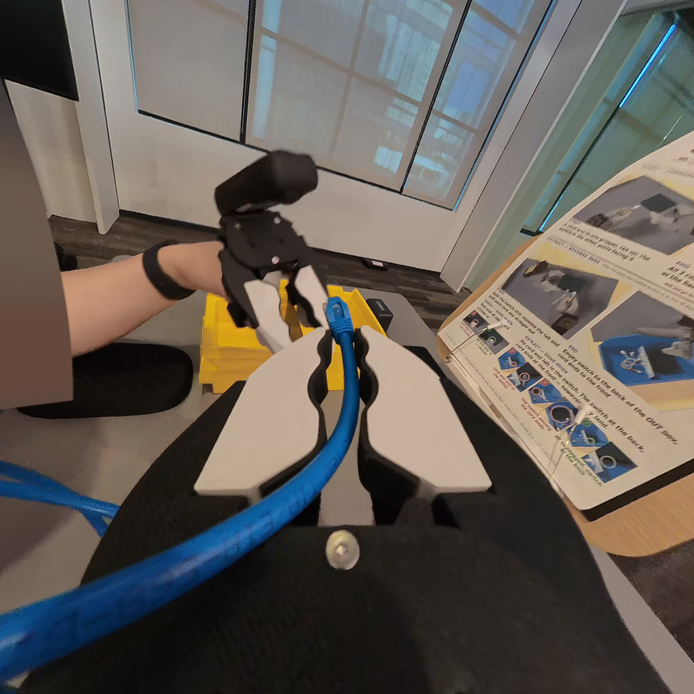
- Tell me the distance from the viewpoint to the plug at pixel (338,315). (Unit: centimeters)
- 14.6 cm
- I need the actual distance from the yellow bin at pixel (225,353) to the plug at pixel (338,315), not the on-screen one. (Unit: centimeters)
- 28.5 cm
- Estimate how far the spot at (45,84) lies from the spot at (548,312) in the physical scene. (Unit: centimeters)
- 154.7 cm
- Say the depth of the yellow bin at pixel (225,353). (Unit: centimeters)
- 38.4 cm
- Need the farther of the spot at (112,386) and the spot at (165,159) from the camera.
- the spot at (165,159)
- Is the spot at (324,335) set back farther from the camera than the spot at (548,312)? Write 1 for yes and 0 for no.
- 0
